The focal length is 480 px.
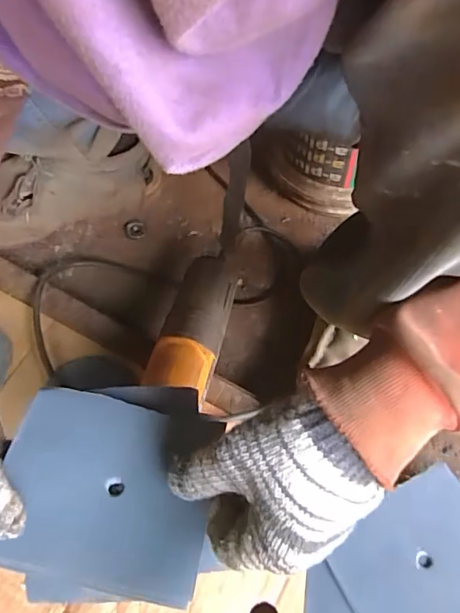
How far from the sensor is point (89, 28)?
14.8cm

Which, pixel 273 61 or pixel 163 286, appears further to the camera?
pixel 163 286

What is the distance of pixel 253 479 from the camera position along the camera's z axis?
266mm

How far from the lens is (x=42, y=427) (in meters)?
0.340

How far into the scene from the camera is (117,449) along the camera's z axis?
13.37 inches

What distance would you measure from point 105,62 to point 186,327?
30.1 cm

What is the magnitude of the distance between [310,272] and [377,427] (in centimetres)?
20.3

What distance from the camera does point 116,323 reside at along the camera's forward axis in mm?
524

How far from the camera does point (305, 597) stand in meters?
0.379

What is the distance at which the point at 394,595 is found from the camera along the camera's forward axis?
372 mm

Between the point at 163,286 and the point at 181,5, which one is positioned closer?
the point at 181,5

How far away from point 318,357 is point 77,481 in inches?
9.48

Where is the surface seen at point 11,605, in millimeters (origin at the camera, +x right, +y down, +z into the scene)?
(-180, 248, 384)

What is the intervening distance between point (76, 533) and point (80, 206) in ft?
1.218

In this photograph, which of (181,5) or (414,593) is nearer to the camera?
(181,5)

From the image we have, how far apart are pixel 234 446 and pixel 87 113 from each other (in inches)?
7.68

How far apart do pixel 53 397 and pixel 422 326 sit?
259mm

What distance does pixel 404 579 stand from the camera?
378 millimetres

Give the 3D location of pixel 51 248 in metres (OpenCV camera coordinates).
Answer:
(-0.220, -0.069, 0.599)

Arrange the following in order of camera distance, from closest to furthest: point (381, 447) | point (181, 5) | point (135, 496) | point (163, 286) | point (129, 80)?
1. point (181, 5)
2. point (129, 80)
3. point (381, 447)
4. point (135, 496)
5. point (163, 286)

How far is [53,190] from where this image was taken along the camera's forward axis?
533 millimetres

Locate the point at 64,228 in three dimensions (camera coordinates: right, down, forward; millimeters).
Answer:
(-207, -95, 609)

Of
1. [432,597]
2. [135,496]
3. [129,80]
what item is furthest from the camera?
[432,597]
